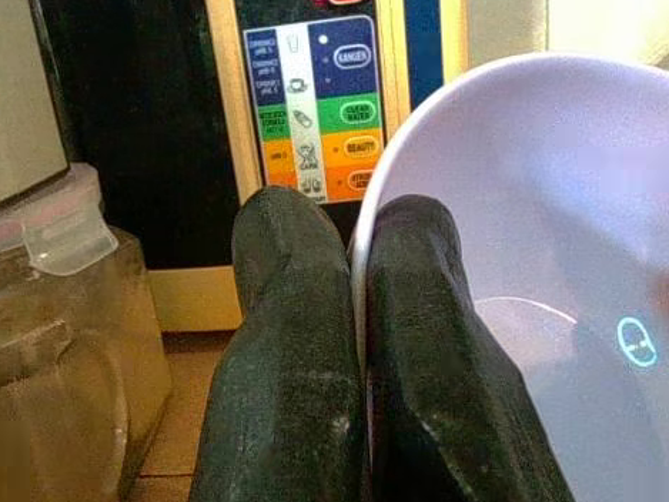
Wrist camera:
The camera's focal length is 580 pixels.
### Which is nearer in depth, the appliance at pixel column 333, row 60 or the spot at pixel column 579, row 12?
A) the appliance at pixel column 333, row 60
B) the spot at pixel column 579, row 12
A) the appliance at pixel column 333, row 60

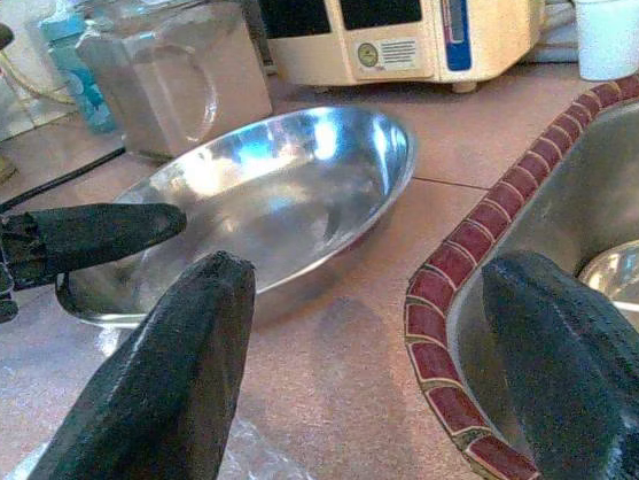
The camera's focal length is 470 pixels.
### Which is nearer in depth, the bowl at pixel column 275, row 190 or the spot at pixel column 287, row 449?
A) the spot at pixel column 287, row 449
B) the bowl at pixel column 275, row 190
A) the spot at pixel column 287, row 449

